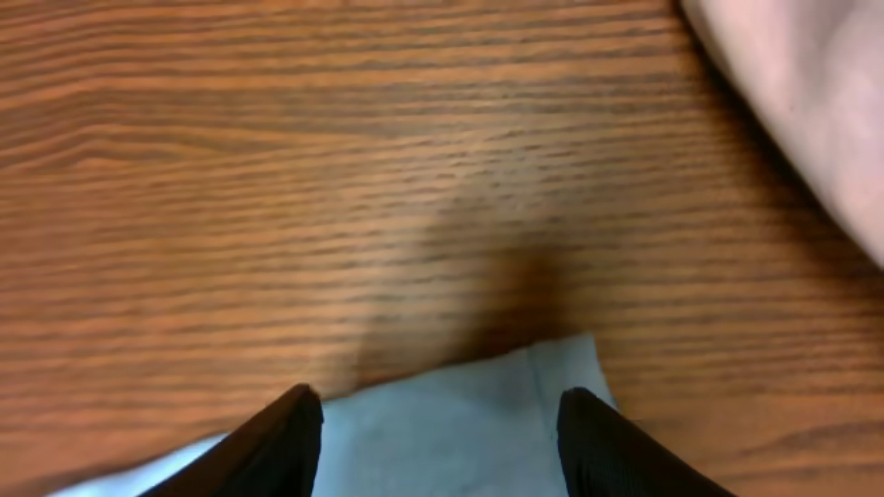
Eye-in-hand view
Which way is the pale cloth at [796, 49], left or right of the gripper jaws? Tell me briefly.
Answer:
From what I can see, right.
How far is it, along the gripper's heading, from the fingertips to the pale cloth at [796, 49]? Roughly is fine. Tell me briefly.
Answer:
Still 3 centimeters.
